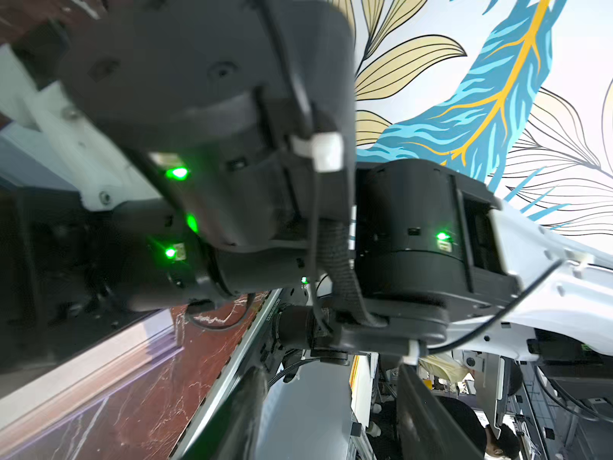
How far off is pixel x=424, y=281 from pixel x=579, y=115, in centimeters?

Roughly 54.7 centimeters.

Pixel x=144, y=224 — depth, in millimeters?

Roughly 127 millimeters.

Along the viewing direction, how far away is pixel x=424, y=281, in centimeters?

Roughly 10.1 centimeters.

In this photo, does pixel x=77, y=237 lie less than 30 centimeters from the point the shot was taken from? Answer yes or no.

Yes.

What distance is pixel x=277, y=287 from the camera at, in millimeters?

Roughly 131 millimeters.

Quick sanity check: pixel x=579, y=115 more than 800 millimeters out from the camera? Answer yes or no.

No.

